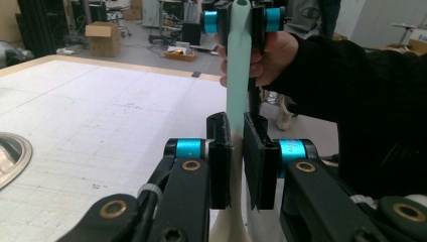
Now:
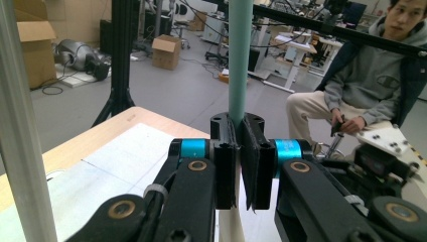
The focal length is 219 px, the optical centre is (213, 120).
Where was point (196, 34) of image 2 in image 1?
[136, 22]
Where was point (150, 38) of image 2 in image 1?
[83, 29]
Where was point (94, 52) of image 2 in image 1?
[17, 50]
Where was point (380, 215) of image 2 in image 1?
on the gripper
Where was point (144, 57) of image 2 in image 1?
[81, 50]
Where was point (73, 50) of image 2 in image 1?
out of view
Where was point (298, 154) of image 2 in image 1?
on the gripper
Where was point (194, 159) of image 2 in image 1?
on the gripper
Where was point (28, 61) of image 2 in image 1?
out of view
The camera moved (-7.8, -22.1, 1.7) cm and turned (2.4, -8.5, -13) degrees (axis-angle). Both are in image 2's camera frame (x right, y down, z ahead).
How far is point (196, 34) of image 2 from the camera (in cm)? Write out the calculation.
In image 1: (136, 22)
Lens distortion: small
Corrected for the turn = (136, 22) rotated by (-2.4, 8.5, 13) degrees = (193, 25)
Disparity in y = 25 − 34 = -9 px, too small to triangulate
Depth ≈ 470.9 cm
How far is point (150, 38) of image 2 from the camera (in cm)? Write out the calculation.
In image 1: (83, 29)
Lens distortion: small
Corrected for the turn = (83, 29) rotated by (-2.4, 8.5, 13) degrees = (145, 24)
Disparity in y = 24 − 38 = -14 px
Pixels from centre = 24 − 120 = -96 px
Depth = (focal length × move down − pixels from centre × move ahead) / disparity = (219 × (-22.1) − (-96) × 1.7) / (-14) = (-4839.9 − (-163.2)) / (-14) = -4676.7 / (-14) = 334.1 cm
